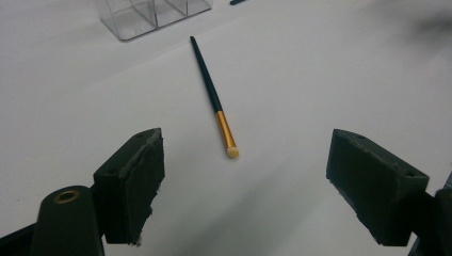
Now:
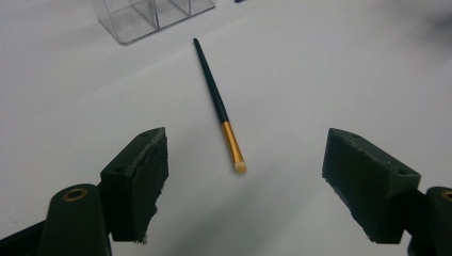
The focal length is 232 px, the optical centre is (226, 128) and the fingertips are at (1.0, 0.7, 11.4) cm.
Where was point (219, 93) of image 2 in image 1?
[214, 87]
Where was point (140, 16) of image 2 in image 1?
[140, 16]
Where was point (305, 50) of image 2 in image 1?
[298, 49]
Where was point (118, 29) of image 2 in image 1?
[119, 27]
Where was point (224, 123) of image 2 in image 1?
[218, 112]
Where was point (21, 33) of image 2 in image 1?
[25, 31]
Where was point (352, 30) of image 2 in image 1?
[343, 30]
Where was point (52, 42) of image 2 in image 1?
[55, 38]
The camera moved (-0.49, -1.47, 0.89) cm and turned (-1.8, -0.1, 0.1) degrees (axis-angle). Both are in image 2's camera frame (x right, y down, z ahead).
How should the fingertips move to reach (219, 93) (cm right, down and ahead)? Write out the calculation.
Same point in image 1: (214, 87)
Lens distortion: small
Without the rotation = (214, 87) rotated by (1.8, 0.1, -0.1) degrees = (214, 79)
Disparity in y = 79 - 93 = -14 px
Pixels from centre = 79 - 128 = -49 px
Depth = (focal length · move down - pixels from centre · move ahead) / disparity = (232 · (-1.47) - (-49) · 0.89) / (-14) = (-341.04 - (-43.61)) / (-14) = -297.43 / (-14) = 21.2 cm
Right of the camera = (x - centre x) · depth / focal length = (219 - 226) · 21.2 / 232 = -0.6 cm
Down from the camera = (y - centre y) · depth / focal length = (93 - 128) · 21.2 / 232 = -3.2 cm
Offset = (right, down, depth) - fingertips = (-0.6, -3.2, 21.2) - (1.0, 0.7, 11.4) = (-1.6, -3.9, 9.8) cm
Between the fingers? no
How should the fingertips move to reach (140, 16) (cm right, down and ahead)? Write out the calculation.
Same point in image 1: (140, 16)
Lens distortion: small
Without the rotation = (140, 16) rotated by (1.8, 0.1, -0.1) degrees = (139, 7)
Disparity in y = 7 - 16 = -9 px, too small to triangulate
Estimated depth ≈ 22.3 cm
Right of the camera = (x - centre x) · depth / focal length = (140 - 226) · 22.3 / 232 = -8.3 cm
Down from the camera = (y - centre y) · depth / focal length = (16 - 128) · 22.3 / 232 = -10.8 cm
Offset = (right, down, depth) - fingertips = (-8.3, -10.8, 22.3) - (1.0, 0.7, 11.4) = (-9.3, -11.5, 10.9) cm
Between the fingers? no
